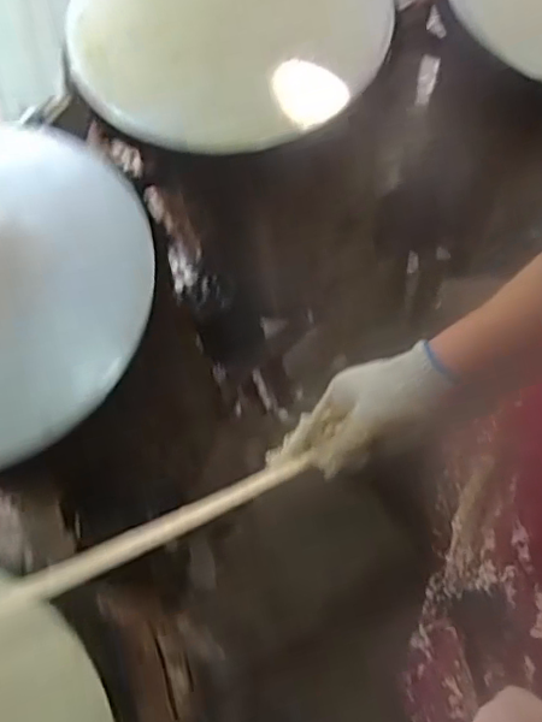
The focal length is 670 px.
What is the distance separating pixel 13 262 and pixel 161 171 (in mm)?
261

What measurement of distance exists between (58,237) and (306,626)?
0.926 metres

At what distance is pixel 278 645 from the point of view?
1303 millimetres

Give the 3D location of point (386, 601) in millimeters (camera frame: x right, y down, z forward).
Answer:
(238, 489, 1342)

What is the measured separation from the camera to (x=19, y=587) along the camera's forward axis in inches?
21.07

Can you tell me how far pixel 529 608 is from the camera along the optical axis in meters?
0.377

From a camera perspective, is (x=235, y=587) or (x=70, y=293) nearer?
(x=70, y=293)

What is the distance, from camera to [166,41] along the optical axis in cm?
79.9

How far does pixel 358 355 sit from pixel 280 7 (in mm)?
835

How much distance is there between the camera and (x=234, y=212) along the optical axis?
1.031 metres

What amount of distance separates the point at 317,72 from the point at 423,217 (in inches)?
19.04

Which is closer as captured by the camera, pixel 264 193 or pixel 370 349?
pixel 264 193

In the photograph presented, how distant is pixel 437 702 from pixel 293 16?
2.651ft

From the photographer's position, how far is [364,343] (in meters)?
1.497

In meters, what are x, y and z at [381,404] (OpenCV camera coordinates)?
(0.089, 0.035, 0.527)

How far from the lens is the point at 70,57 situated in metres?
0.810

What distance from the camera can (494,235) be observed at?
1.117 metres

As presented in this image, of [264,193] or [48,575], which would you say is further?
[264,193]

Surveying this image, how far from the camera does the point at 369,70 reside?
76.6 centimetres

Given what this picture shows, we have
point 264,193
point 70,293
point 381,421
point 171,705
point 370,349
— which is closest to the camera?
point 381,421

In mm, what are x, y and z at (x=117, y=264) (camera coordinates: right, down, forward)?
(-158, -102, 734)

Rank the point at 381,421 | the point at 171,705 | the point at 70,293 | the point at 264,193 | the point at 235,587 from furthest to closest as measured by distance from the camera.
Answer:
the point at 235,587 → the point at 264,193 → the point at 171,705 → the point at 70,293 → the point at 381,421

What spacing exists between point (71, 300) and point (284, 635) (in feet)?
2.868
